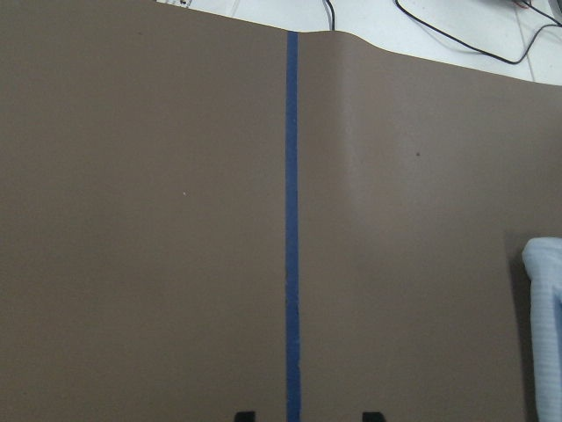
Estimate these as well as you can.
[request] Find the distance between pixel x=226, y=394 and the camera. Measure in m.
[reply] 0.266 m.
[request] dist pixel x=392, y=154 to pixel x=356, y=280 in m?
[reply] 0.124 m.
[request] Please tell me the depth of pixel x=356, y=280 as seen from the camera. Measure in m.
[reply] 0.316 m.
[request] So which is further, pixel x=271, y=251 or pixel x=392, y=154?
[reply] Pixel x=392, y=154.
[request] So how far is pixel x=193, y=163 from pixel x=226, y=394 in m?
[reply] 0.168 m.
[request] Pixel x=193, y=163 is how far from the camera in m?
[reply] 0.318 m.
